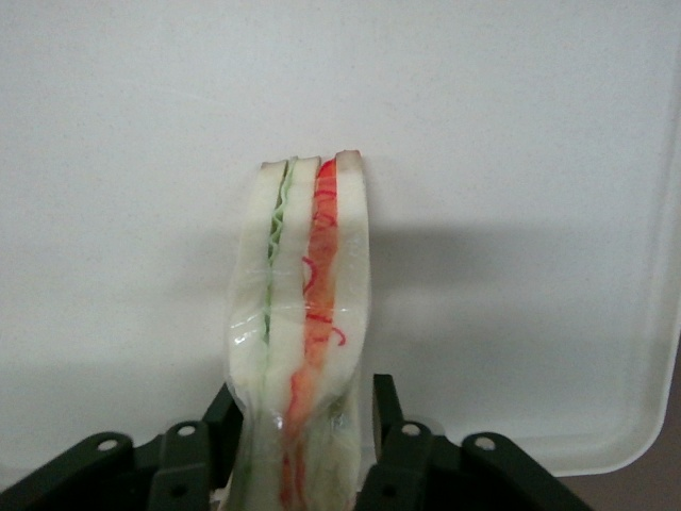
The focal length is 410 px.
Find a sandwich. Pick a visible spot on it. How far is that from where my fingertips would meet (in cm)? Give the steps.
Where the fingertips would meet: at (312, 393), depth ~ 16.3 cm
Sandwich: at (303, 319), depth ~ 13.4 cm
Forward = object depth - fingertip depth = 13.4 - 16.3 = -2.9 cm
Right of the fingertips ~ -0.1 cm
Down from the fingertips ~ -3.3 cm
Distance = sqrt(forward**2 + right**2 + down**2) = sqrt((-2.9)**2 + (-0.1)**2 + (-3.3)**2) = 4.4 cm
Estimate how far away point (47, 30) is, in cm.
17.0
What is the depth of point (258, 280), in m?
0.142
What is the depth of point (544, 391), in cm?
22.7
